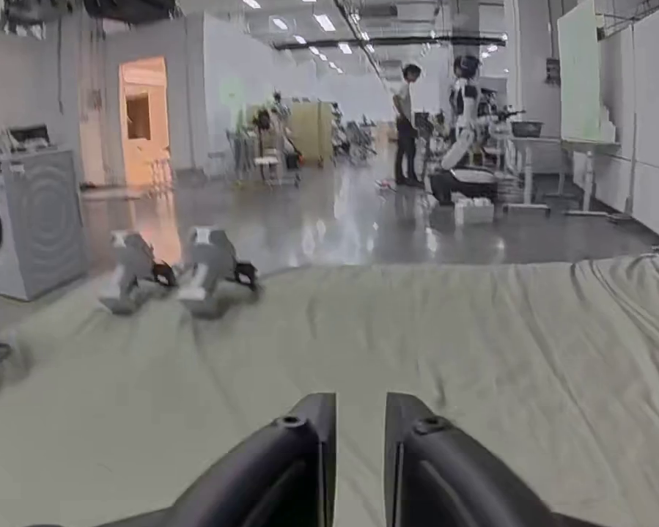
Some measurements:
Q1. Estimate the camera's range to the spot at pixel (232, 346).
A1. approx. 2.4 ft

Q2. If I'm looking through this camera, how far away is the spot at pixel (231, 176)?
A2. approx. 22.1 ft

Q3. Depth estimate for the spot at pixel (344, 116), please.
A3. approx. 23.2 ft

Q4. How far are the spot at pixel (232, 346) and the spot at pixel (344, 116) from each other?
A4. approx. 22.7 ft

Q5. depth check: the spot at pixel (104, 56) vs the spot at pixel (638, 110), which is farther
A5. the spot at pixel (104, 56)

